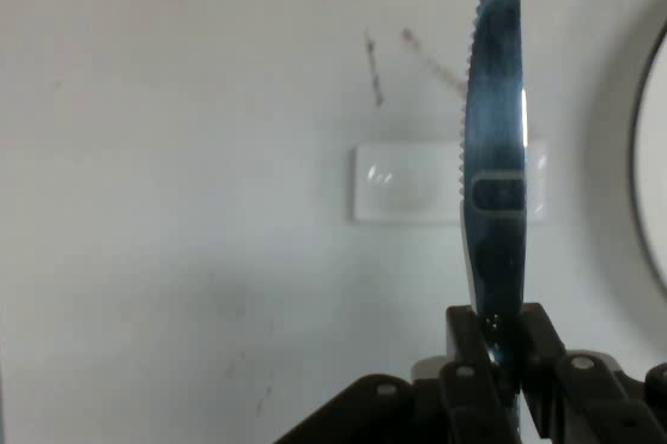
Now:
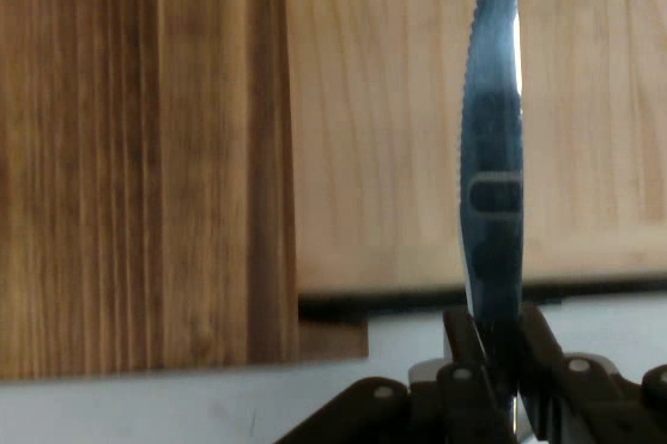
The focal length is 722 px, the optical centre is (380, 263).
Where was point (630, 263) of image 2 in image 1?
out of view
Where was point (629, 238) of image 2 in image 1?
out of view
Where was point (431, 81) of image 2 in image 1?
out of view
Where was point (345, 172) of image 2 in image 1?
out of view
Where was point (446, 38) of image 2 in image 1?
out of view
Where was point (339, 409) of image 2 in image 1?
on the gripper
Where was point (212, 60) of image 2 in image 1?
out of view
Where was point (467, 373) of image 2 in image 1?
on the gripper
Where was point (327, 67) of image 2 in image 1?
out of view
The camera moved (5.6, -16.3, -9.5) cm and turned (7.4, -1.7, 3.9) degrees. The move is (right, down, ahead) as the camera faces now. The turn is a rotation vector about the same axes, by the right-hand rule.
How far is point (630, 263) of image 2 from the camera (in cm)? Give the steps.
Match in image 1: out of view, so can't triangulate
Depth ≈ 36.9 cm
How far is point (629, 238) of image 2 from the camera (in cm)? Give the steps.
Match in image 1: out of view, so can't triangulate
Depth ≈ 36.8 cm
